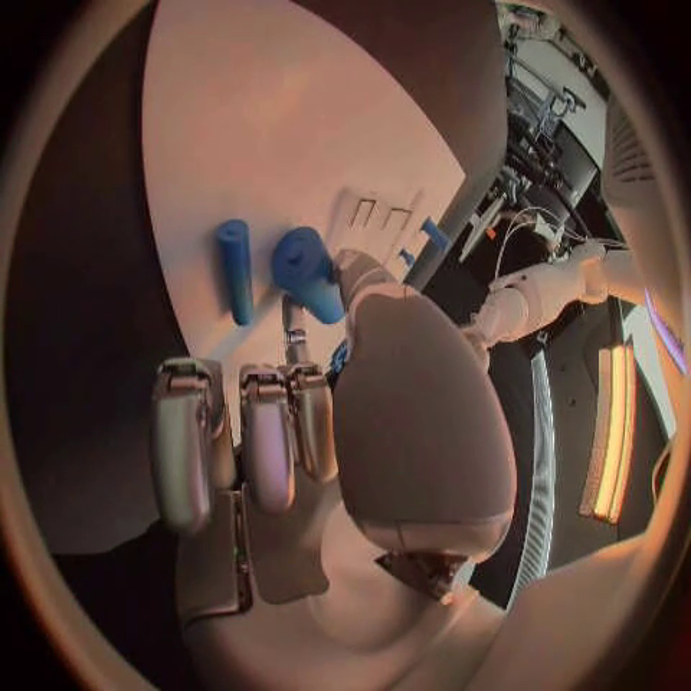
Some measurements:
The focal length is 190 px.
Q1. How far does the camera sit from the blue cylinder @ (236, 268)?
A) 0.079m B) 0.113m
A1. A

Q2. real length of the blue cylinder @ (236, 268)?
A) 0.088m B) 0.048m
A2. B

